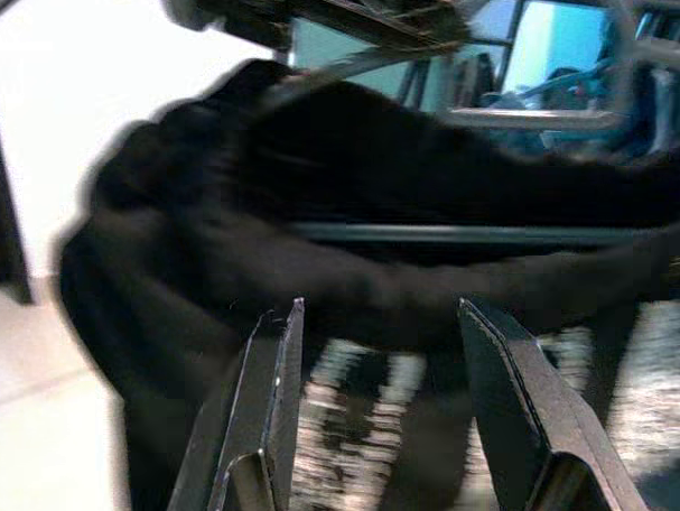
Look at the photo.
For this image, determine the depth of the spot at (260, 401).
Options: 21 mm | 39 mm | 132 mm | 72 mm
72 mm
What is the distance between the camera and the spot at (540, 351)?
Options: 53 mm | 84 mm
84 mm
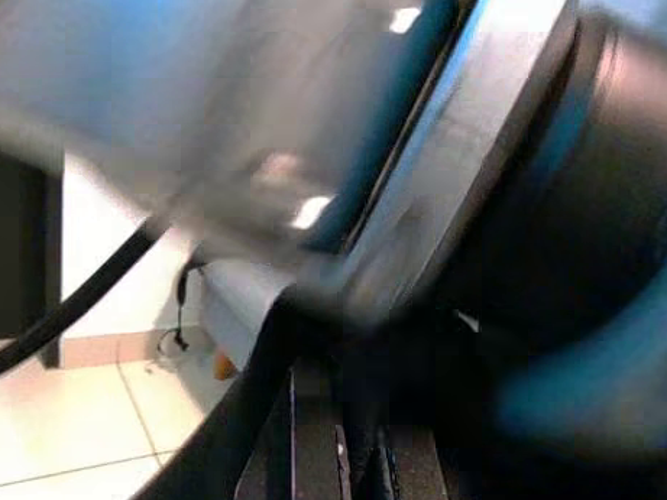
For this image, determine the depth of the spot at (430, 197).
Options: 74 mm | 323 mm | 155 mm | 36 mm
74 mm
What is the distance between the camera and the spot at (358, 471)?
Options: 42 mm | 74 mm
74 mm
